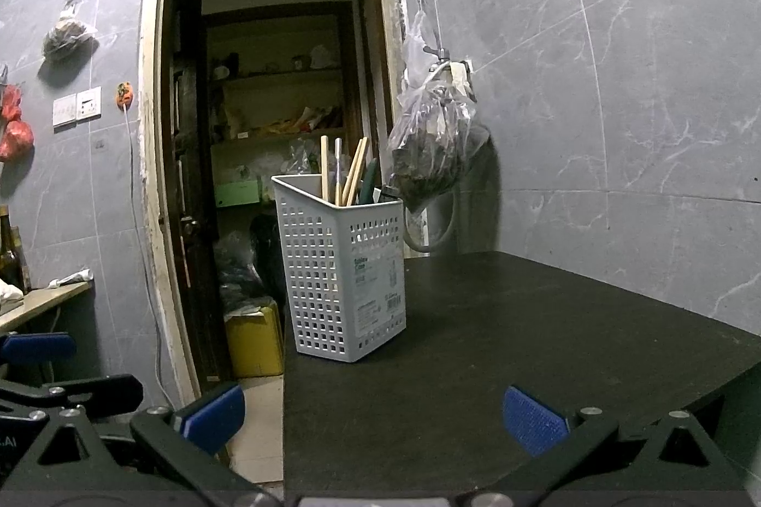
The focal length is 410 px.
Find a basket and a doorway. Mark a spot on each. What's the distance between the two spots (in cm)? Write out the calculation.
Basket: at (342, 255), depth ≈ 34.5 cm
Doorway: at (273, 51), depth ≈ 208.4 cm
Difference across the image ≈ 150.9 cm
Depth difference = 208.4 - 34.5 = 173.9 cm
Distance = √(difference across the image² + depth difference²) = √(150.9² + 173.9²) = 230.2 cm
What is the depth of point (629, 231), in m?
0.500
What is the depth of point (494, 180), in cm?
87.6
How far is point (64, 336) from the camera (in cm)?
22.3
